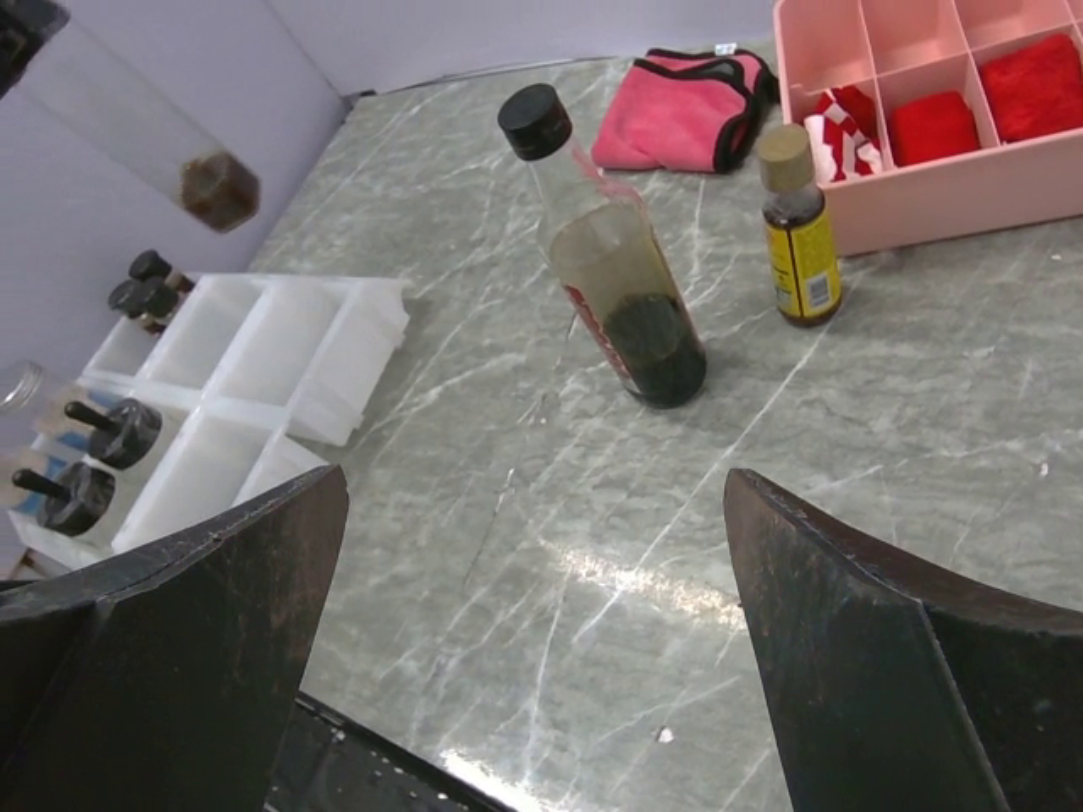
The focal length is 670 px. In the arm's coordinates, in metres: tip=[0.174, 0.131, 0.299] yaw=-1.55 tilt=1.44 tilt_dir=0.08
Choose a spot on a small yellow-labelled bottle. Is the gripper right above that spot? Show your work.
Small yellow-labelled bottle: at (796, 210)
Where the gripper would land: (763, 681)
Offset right in the image ≈ 0.074 m
Offset up in the image ≈ 0.243 m
Image right, in the arm's axes = (cos(yaw), sin(yaw)) = (cos(-1.55), sin(-1.55)) = (0.021, -1.000)
Image up, in the arm's axes = (-sin(yaw), cos(yaw)) = (1.000, 0.021)
Move = offset right × image right + offset up × image up = 0.074 × (0.021, -1.000) + 0.243 × (1.000, 0.021) = (0.245, -0.069) m
New position = tip + move = (0.174, 0.131) + (0.245, -0.069) = (0.419, 0.062) m
Distance to move = √(0.245² + (-0.069)²) = 0.255 m
Lined up (within 0.02 m)? 0.255 ≥ 0.02, so no
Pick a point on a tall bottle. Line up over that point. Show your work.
Tall bottle: at (596, 235)
Where the gripper would land: (763, 681)
Offset right in the image ≈ -0.028 m
Offset up in the image ≈ 0.202 m
Image right, in the arm's axes = (cos(yaw), sin(yaw)) = (cos(-1.55), sin(-1.55)) = (0.021, -1.000)
Image up, in the arm's axes = (-sin(yaw), cos(yaw)) = (1.000, 0.021)
Move = offset right × image right + offset up × image up = -0.028 × (0.021, -1.000) + 0.202 × (1.000, 0.021) = (0.201, 0.032) m
New position = tip + move = (0.174, 0.131) + (0.201, 0.032) = (0.375, 0.163) m
Distance to move = √(0.201² + 0.032²) = 0.204 m
Lined up before moving (within 0.02 m)? 0.204 ≥ 0.02, so no
